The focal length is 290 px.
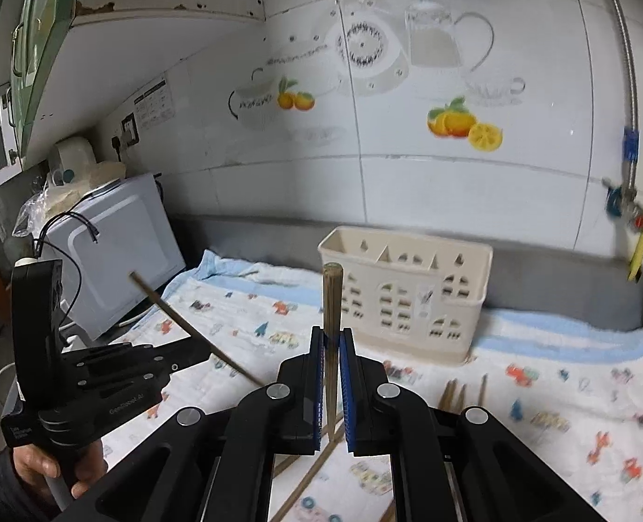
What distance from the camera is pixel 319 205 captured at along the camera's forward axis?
47.2 centimetres

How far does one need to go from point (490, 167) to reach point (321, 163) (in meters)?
0.250

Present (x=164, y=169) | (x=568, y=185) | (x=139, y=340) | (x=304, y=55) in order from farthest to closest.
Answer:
(x=164, y=169) → (x=139, y=340) → (x=304, y=55) → (x=568, y=185)

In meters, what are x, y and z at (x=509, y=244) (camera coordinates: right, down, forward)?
(0.263, -0.024, 0.340)

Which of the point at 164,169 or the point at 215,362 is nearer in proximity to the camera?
the point at 215,362

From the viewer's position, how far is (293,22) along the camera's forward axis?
0.314 metres

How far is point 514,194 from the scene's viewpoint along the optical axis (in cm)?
31.2

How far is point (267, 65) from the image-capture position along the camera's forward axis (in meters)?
0.371

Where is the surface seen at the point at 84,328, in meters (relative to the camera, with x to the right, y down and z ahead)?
(-0.477, 0.133, 0.418)

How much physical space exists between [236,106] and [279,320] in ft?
1.237

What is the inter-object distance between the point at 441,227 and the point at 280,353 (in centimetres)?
29.5

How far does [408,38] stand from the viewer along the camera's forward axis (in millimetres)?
270

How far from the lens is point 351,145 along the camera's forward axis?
39.1 cm

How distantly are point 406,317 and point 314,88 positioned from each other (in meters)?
0.339

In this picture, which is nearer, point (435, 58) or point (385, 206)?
point (435, 58)

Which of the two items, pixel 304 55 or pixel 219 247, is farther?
pixel 219 247

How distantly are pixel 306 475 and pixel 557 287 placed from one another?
0.407 meters

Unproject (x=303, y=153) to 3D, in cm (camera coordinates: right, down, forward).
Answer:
(-2.9, -17.1, 43.4)

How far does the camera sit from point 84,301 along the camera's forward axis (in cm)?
41.6

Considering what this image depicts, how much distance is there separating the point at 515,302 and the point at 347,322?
0.258 metres

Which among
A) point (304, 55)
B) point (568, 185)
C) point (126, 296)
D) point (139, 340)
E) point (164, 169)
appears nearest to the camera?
point (568, 185)

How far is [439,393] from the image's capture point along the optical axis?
292mm

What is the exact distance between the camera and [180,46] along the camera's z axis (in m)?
0.373
